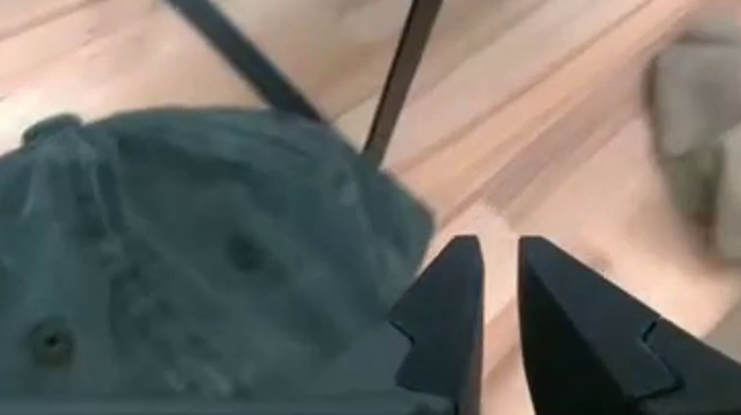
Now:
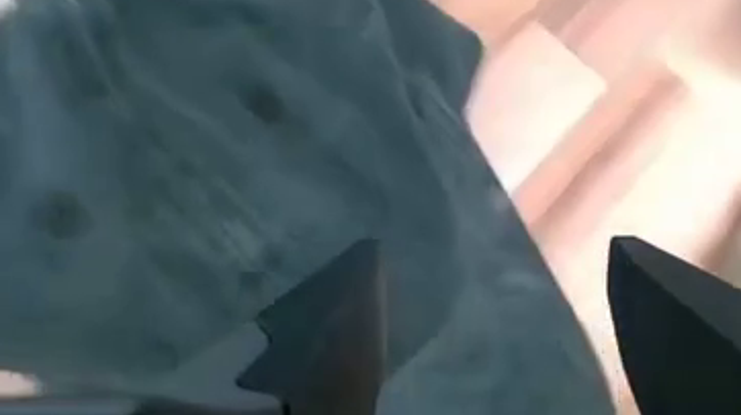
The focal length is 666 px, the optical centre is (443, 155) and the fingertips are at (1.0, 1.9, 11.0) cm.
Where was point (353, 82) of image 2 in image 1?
[328, 244]
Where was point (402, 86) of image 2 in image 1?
[372, 251]
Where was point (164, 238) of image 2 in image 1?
[142, 373]
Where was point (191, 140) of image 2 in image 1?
[174, 284]
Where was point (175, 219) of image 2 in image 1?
[152, 357]
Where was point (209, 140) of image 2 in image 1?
[192, 285]
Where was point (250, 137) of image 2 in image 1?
[227, 287]
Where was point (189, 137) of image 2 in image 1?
[172, 282]
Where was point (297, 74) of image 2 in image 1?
[280, 233]
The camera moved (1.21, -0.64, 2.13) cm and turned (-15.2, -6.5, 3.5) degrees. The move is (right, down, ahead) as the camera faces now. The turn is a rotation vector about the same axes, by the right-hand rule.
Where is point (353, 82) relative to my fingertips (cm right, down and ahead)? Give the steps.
Same point in image 1: (328, 244)
Lens distortion: small
With the camera's turn undone = (328, 244) rotated by (15.2, 6.5, -3.5) degrees = (405, 71)
Disparity in x = 405 − 353 = 52 px
Pixels from centre = 405 − 443 = -38 px
Depth = (focal length × move right − pixels from centre × move ahead) ÷ disparity = (666 × 1.21 − (-38) × 2.13) ÷ 52 = (805.86 − (-80.94)) ÷ 52 = 886.8 ÷ 52 = 17.1 cm
Right of the camera = (x − centre x) × depth ÷ focal length = (353 − 443) × 17.1 ÷ 666 = -2.3 cm
Down from the camera = (y − centre y) × depth ÷ focal length = (82 − 155) × 17.1 ÷ 666 = -1.9 cm
From the fingertips = (right, down, depth) − fingertips = (-2.3, -1.9, 17.1) − (1.0, 1.9, 11.0) = (-3.3, -3.8, 6.1) cm
If I closed now, would that point be between the fingertips? no
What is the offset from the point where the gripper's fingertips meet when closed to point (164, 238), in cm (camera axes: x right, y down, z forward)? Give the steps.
Same point in image 1: (142, 373)
Lens distortion: small
With the camera's turn undone = (142, 373) rotated by (15.2, 6.5, -3.5) degrees = (249, 198)
Disparity in x = 249 − 164 = 85 px
Pixels from centre = 249 − 443 = -194 px
Depth = (focal length × move right − pixels from centre × move ahead) ÷ disparity = (666 × 1.21 − (-194) × 2.13) ÷ 85 = (805.86 − (-413.22)) ÷ 85 = 1219.08 ÷ 85 = 14.3 cm
Right of the camera = (x − centre x) × depth ÷ focal length = (164 − 443) × 14.3 ÷ 666 = -6.0 cm
Down from the camera = (y − centre y) × depth ÷ focal length = (238 − 155) × 14.3 ÷ 666 = 1.8 cm
From the fingertips = (right, down, depth) − fingertips = (-6.0, 1.8, 14.3) − (1.0, 1.9, 11.0) = (-7.0, -0.1, 3.3) cm
If I closed now, would that point be between the fingertips? no
